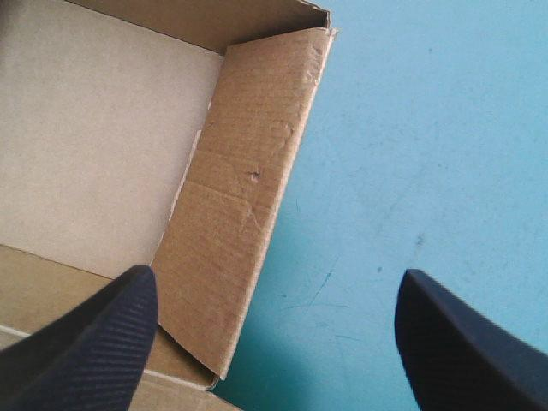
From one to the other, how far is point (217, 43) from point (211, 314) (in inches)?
7.17

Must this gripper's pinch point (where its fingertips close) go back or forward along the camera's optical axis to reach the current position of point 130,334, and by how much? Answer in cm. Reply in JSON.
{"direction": "back", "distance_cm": 2.1}

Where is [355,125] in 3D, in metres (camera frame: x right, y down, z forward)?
(0.062, -0.045, 0.316)

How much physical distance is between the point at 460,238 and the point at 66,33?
32.3cm

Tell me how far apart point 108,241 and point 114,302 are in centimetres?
22.0

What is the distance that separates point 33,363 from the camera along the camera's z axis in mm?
71

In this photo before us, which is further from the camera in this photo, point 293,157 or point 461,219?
point 461,219

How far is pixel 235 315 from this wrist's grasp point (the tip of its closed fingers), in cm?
8.4

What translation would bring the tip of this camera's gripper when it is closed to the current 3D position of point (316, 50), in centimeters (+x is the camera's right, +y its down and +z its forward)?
(2.0, -9.9, 8.8)

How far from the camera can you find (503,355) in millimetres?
78

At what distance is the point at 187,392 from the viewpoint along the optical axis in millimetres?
199

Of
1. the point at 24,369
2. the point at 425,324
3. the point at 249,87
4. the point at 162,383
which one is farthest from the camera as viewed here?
the point at 249,87

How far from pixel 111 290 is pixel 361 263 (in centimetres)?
23.8

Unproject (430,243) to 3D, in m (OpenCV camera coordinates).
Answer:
(0.117, 0.043, 0.316)

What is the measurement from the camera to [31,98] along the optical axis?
0.984 feet

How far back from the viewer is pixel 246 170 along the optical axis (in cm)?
22.7

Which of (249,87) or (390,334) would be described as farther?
(390,334)

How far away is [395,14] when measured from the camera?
0.322m

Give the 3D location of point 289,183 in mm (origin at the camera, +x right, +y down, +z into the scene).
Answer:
(12, -2, 311)

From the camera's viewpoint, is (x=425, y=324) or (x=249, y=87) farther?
(x=249, y=87)

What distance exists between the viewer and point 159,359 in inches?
8.40

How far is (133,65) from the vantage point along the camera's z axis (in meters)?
0.306

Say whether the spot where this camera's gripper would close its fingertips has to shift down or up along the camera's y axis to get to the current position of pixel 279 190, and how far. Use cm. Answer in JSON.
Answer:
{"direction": "up", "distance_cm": 3.0}

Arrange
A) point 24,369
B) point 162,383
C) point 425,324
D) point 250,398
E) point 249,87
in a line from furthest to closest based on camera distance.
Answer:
point 250,398
point 249,87
point 162,383
point 425,324
point 24,369

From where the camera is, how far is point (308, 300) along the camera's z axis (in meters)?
0.308

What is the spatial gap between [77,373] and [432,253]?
11.23 inches

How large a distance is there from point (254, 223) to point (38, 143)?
0.187 meters
